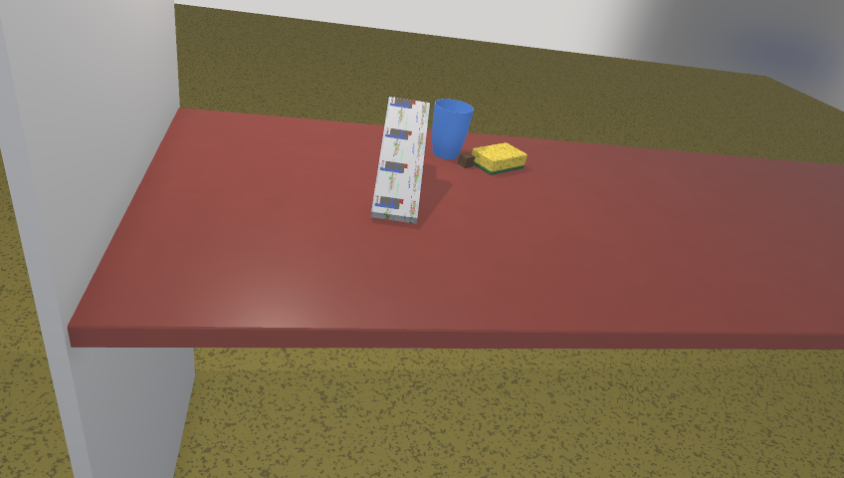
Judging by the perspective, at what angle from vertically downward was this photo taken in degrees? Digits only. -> 59
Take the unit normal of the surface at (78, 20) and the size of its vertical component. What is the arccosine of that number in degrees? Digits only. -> 90
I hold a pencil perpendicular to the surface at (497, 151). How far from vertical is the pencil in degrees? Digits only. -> 0
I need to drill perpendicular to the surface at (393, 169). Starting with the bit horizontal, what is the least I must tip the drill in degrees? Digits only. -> 60
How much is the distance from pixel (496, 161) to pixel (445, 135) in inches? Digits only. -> 4
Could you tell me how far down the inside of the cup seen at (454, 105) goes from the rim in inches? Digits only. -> 4
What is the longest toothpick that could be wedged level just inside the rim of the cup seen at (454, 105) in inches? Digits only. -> 3
